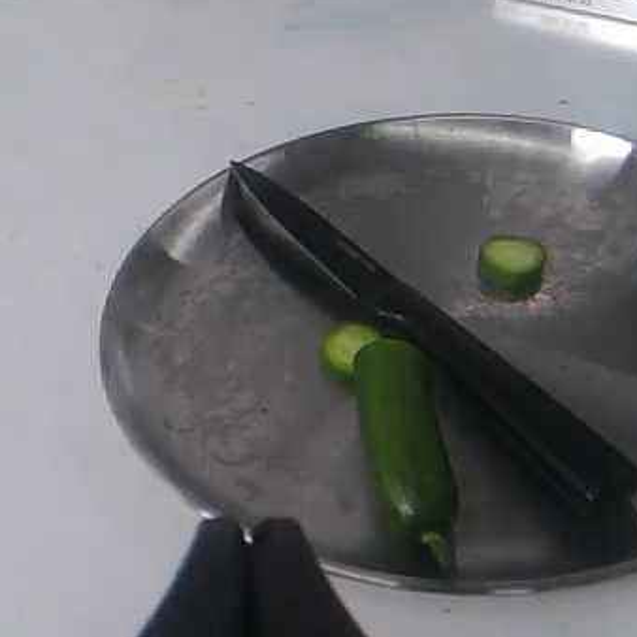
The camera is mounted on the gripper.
Which vertical edge of the frame is not the closest one to the plate @ column 204, row 383, left or right?
A: right
B: left
A

After a left-right mirror of this image, would the part of the plate @ column 204, row 383 sit in the right or left half?
A: left
B: right
B

